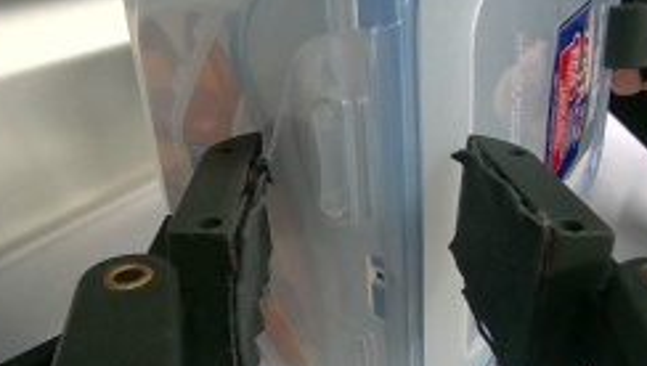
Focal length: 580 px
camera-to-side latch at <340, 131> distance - 9.5 cm
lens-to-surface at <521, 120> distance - 17.4 cm
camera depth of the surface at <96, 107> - 18.9 cm
